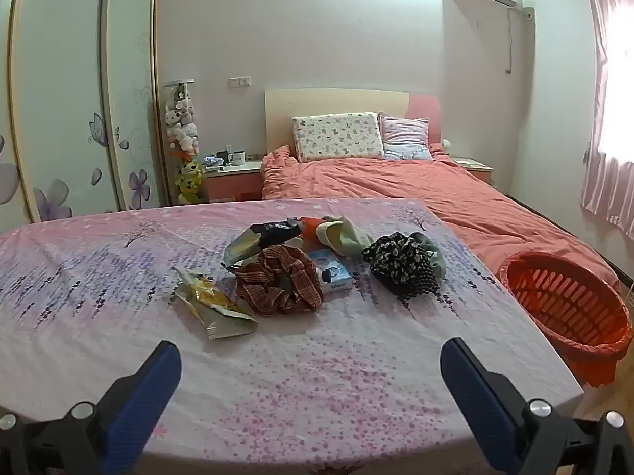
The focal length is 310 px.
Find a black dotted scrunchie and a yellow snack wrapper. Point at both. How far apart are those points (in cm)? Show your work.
Black dotted scrunchie: pixel (404, 260), depth ≈ 36.5 cm
Yellow snack wrapper: pixel (212, 306), depth ≈ 31.6 cm
Gap across the image ≈ 22.0 cm
Depth gap = 36.5 - 31.6 = 4.9 cm
Total distance = √(gap across the image² + depth gap²) = √(22.0² + 4.9²) = 22.5 cm
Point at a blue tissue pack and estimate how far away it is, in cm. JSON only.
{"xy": [332, 272], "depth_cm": 38.1}
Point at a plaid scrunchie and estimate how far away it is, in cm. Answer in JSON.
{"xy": [278, 282], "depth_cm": 33.6}
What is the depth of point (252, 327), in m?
0.32
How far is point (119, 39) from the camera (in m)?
1.24
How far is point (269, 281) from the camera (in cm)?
33.7
